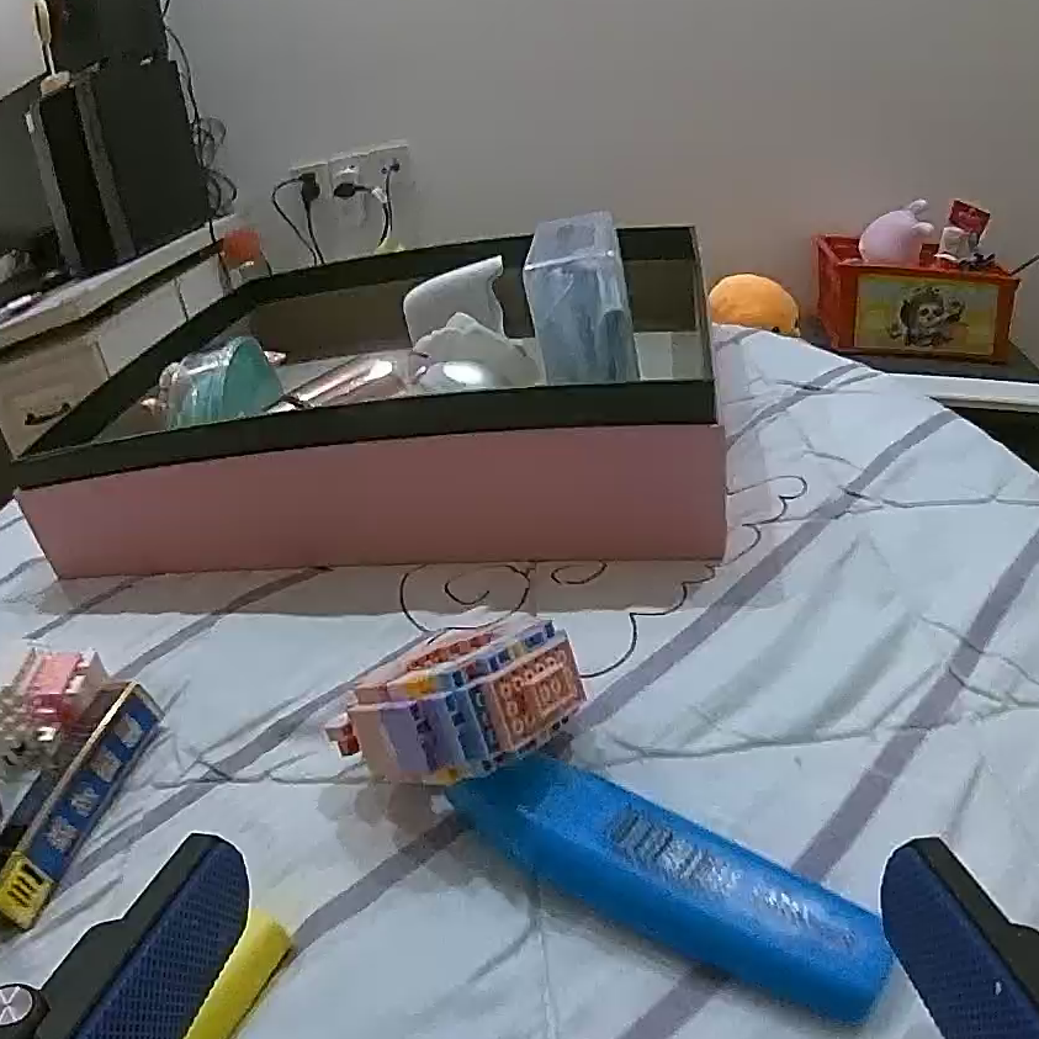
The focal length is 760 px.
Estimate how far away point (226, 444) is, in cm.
23.0
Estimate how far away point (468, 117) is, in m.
1.125
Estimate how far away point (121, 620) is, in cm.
24.8
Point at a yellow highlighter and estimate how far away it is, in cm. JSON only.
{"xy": [263, 944], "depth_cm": 14.0}
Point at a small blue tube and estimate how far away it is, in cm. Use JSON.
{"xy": [687, 889], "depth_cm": 13.4}
